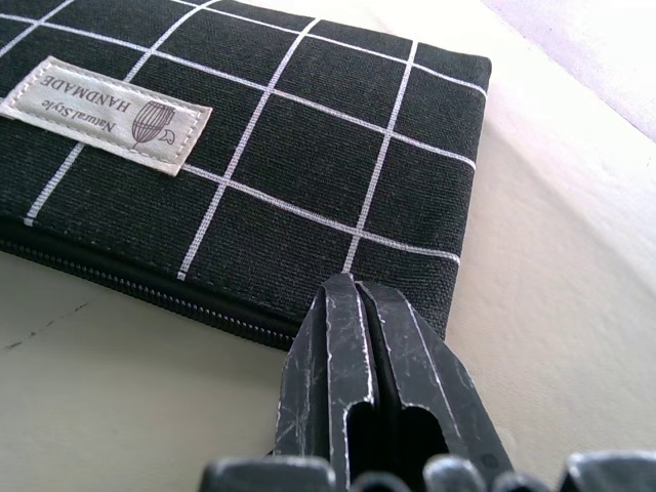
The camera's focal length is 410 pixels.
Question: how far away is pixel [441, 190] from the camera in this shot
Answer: Close to 12.1 cm.

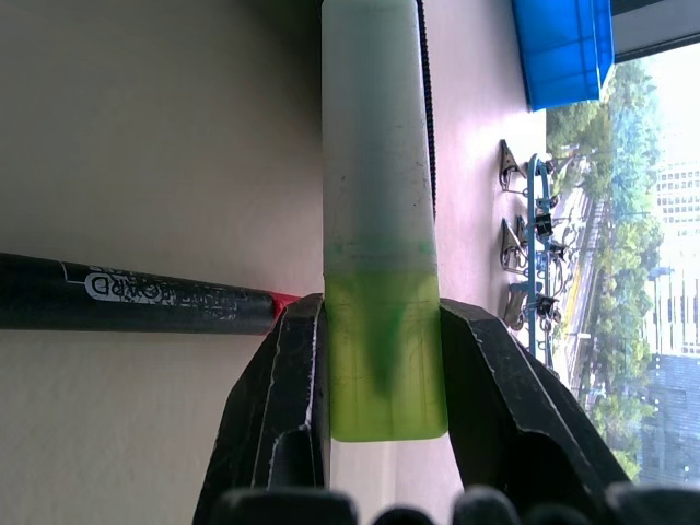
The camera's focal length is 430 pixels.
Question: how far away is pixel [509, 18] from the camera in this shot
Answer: Close to 53.7 cm.

